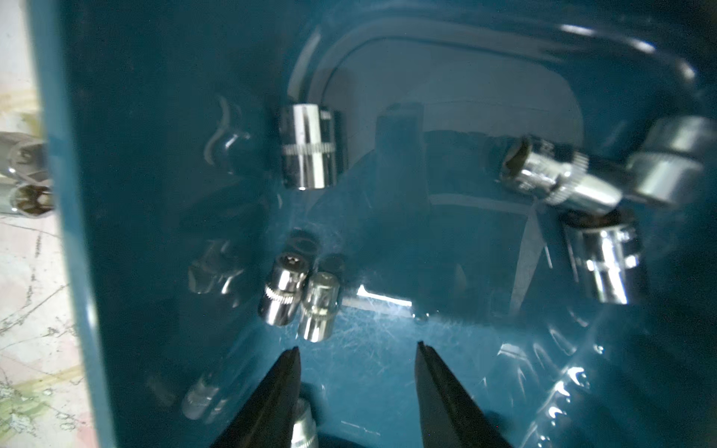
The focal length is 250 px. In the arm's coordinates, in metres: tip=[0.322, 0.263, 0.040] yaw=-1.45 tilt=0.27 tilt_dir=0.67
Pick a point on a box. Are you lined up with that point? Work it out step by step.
Box: at (117, 154)
Where the gripper would land: (363, 322)
Error right in the picture ≈ -0.040 m
Error up in the picture ≈ 0.071 m
Picture right, in the arm's axes = (cos(yaw), sin(yaw)) = (cos(-1.45), sin(-1.45)) = (0.121, -0.993)
Picture up, in the arm's axes = (-sin(yaw), cos(yaw)) = (0.993, 0.121)
Move = error right × picture right + error up × picture up = -0.040 × (0.121, -0.993) + 0.071 × (0.993, 0.121) = (0.066, 0.048) m
New position = tip + move = (0.322, 0.263) + (0.066, 0.048) = (0.388, 0.311) m
Distance to move = √(0.066² + 0.048²) = 0.082 m
Lined up (within 0.02 m)? 0.082 ≥ 0.02, so no
